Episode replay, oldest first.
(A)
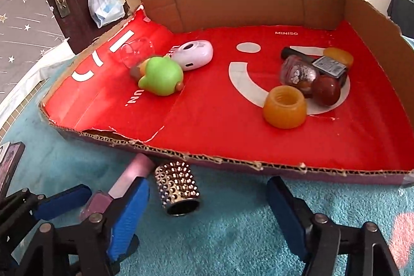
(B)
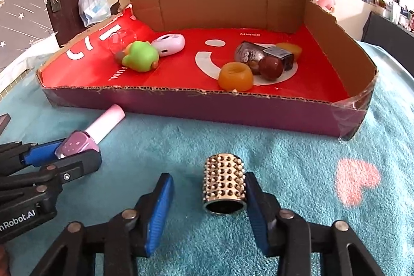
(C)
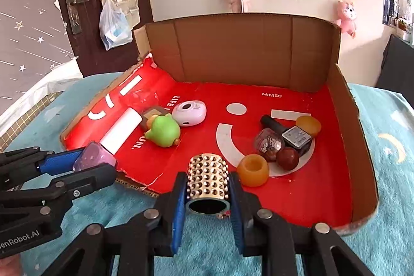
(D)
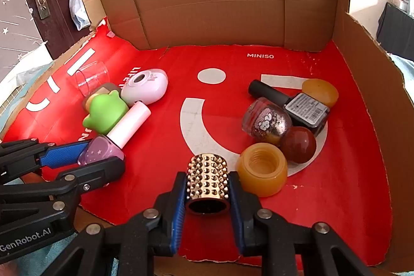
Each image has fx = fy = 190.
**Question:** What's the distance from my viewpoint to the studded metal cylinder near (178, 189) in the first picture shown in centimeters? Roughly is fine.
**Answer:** roughly 11 cm

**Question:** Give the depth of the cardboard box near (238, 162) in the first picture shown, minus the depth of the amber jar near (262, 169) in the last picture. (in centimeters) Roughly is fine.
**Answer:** -3 cm

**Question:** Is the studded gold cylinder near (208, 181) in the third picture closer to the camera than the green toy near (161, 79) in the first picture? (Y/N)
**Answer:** Y

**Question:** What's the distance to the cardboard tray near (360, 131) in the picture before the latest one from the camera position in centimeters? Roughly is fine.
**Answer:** roughly 14 cm

